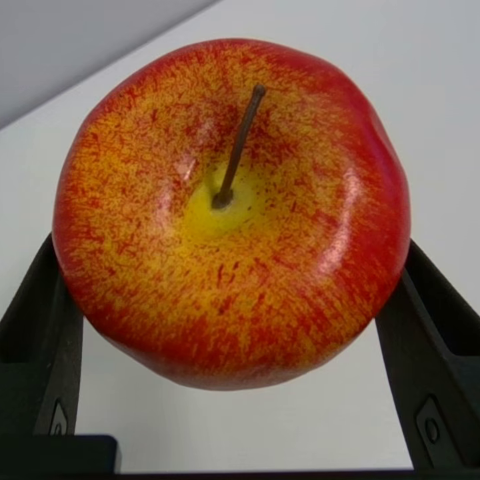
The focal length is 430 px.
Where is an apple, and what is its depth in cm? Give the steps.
Location: (232, 277)
Endpoints: (69, 291), (388, 141)
Span in pixels = √((388 - 69)² + (291 - 141)²) = 353 px
Real span ≈ 6.6 cm
Depth = focal length · real span / span in pixels = 430 · 6.6 / 353 = 8.0 cm
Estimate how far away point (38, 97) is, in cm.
34.4
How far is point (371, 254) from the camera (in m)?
0.074
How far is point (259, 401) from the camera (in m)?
0.237
